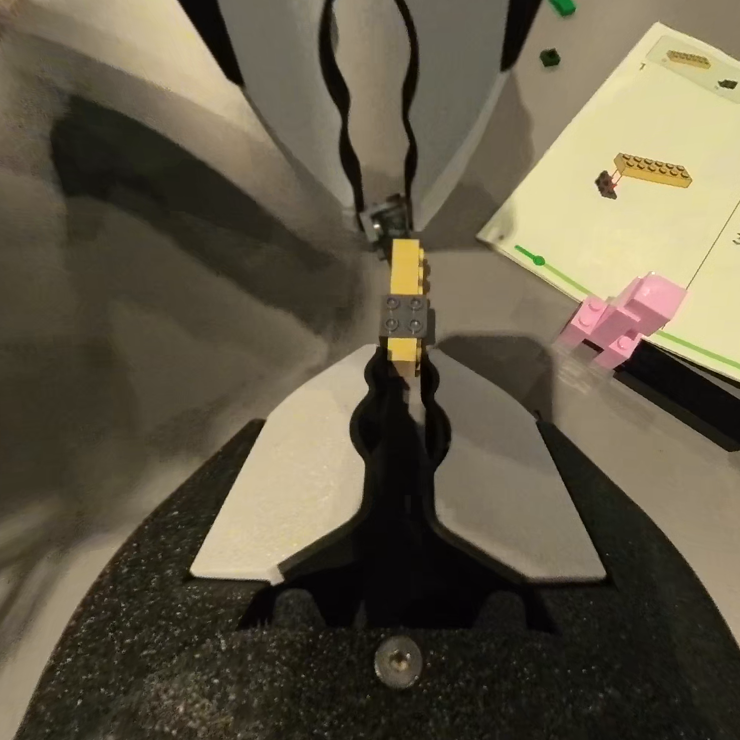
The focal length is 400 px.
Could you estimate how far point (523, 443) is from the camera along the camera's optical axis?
8.5cm

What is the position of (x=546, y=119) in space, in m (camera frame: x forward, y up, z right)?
(0.196, 0.124, 0.088)

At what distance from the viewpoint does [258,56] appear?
10.4 cm

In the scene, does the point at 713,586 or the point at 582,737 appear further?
the point at 713,586

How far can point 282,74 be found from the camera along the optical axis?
0.11 metres

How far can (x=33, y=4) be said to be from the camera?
0.24 m

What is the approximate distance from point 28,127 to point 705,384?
31.9cm

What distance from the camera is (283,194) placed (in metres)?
0.19

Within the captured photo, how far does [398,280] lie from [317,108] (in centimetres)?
5.6

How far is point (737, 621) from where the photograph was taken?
0.391ft

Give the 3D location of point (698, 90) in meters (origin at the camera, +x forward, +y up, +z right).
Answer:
(0.196, 0.142, 0.168)

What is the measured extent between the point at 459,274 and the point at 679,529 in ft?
0.41

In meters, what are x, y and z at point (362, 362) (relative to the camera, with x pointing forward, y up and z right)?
(0.116, 0.002, -0.001)

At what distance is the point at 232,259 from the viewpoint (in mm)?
180

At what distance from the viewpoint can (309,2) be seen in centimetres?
9.5

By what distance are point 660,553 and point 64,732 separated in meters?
0.09

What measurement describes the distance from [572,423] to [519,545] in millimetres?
96

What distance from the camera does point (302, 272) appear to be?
0.575 feet

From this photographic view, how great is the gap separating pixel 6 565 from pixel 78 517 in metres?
0.03
